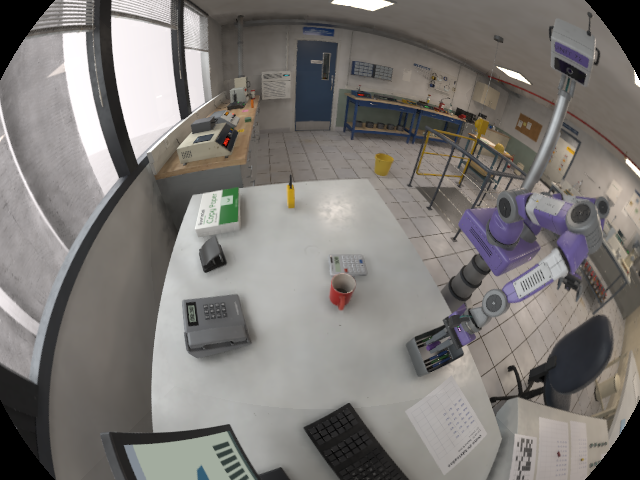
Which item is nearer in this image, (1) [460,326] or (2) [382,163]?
(1) [460,326]

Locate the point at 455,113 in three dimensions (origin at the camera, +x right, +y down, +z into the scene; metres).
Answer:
(3.593, -3.354, 4.232)

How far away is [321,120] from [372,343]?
455.1 centimetres

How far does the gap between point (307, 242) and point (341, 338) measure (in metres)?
0.43

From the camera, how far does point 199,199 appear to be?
110.1 cm

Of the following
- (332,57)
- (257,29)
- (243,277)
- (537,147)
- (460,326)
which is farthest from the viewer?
(537,147)

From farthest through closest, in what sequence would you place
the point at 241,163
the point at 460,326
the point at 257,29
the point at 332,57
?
1. the point at 332,57
2. the point at 257,29
3. the point at 241,163
4. the point at 460,326

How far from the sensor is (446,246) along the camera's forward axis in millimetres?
2043

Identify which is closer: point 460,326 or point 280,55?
point 460,326

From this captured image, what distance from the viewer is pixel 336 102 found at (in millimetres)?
3874

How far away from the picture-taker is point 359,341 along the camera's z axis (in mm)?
630

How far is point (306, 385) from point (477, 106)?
725.2 cm

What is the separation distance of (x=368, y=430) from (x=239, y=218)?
978 mm

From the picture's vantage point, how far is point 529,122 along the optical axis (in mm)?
3497

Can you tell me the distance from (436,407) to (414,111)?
15.939 feet

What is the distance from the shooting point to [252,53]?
277.7 cm

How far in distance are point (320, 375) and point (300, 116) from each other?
14.957 feet

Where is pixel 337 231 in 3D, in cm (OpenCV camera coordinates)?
(8.0, -3.9, 97.7)

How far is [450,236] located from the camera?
216.0cm

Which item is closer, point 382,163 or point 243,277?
point 243,277

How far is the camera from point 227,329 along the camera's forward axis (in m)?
0.56

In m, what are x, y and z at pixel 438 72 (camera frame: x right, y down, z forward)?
(2.810, -3.972, 3.466)

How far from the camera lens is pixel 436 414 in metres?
0.44
